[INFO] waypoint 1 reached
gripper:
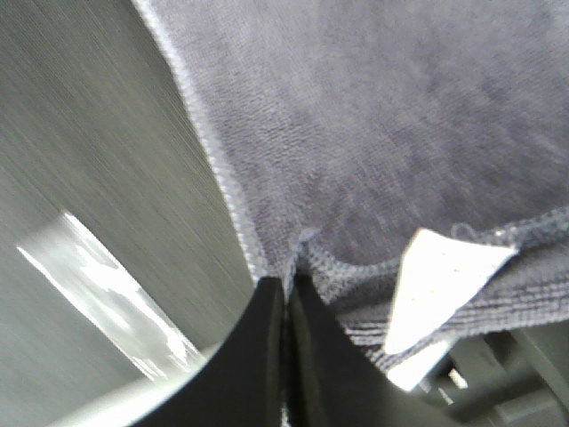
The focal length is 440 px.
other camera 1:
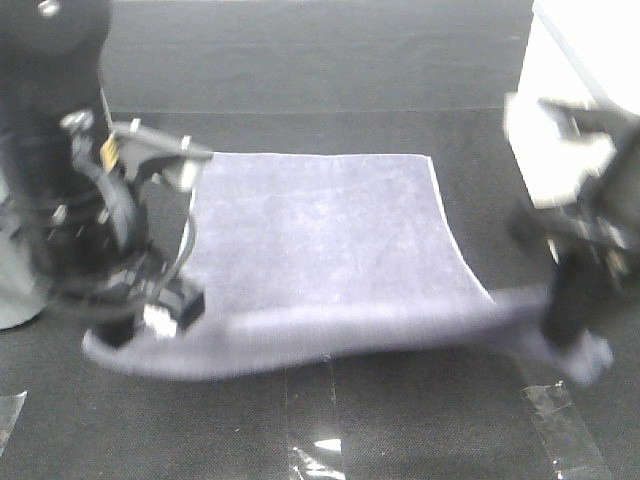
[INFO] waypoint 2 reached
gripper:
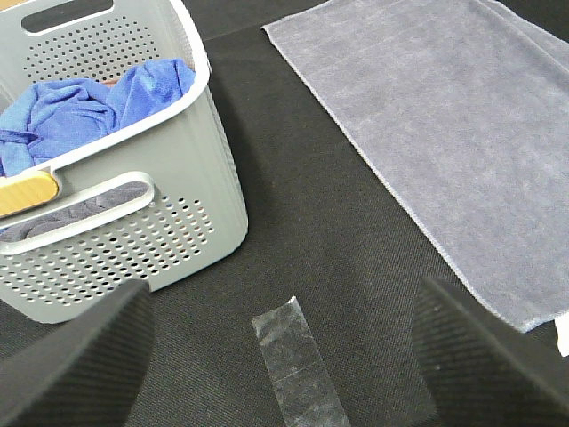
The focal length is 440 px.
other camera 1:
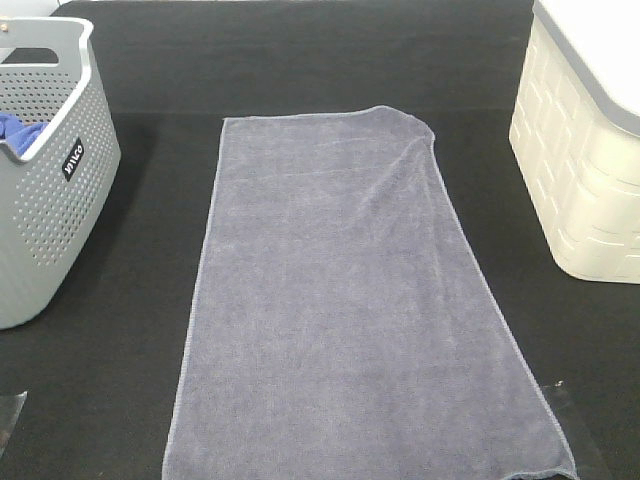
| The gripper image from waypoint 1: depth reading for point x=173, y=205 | 24.6 centimetres |
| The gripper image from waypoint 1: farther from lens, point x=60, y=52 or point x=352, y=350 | point x=60, y=52 |
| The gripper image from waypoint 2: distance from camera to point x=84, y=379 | 8.2 centimetres |
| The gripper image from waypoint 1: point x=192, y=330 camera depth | 28.9 centimetres |
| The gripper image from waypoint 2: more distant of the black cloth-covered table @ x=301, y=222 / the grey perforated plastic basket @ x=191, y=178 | the black cloth-covered table |
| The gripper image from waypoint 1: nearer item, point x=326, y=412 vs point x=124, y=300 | point x=326, y=412 |
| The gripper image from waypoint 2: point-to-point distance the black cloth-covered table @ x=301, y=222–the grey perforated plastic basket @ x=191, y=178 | 15.0 centimetres |
